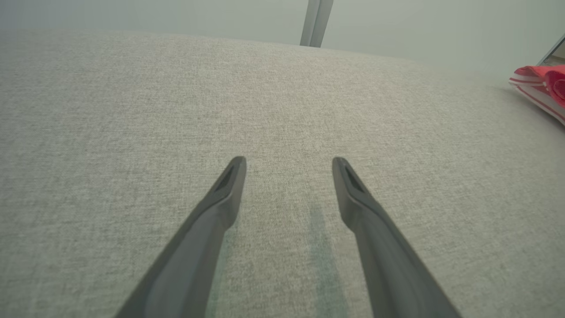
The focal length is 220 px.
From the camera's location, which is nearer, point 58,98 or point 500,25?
point 58,98

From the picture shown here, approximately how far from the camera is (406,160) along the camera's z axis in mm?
165

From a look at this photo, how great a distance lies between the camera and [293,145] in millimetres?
154

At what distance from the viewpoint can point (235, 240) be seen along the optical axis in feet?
0.346

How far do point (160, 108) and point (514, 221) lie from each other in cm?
26.7

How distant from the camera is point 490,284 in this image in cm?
11.4

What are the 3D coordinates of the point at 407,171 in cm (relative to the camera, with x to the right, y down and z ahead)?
(9.2, 1.3, 15.8)

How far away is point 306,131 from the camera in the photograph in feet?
0.549

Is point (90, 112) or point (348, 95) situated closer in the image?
point (90, 112)

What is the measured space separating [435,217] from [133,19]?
2.144 feet

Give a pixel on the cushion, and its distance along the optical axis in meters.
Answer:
(132, 110), 0.151 meters

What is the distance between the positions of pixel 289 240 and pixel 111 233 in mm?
84

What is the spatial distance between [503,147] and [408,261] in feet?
0.792

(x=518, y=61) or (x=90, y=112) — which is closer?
(x=90, y=112)

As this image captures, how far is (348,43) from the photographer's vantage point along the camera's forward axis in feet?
2.077

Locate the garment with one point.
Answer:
(540, 83)

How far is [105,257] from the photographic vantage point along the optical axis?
0.298ft

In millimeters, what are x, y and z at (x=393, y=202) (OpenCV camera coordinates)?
(70, 32, 137)

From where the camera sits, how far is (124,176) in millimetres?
116
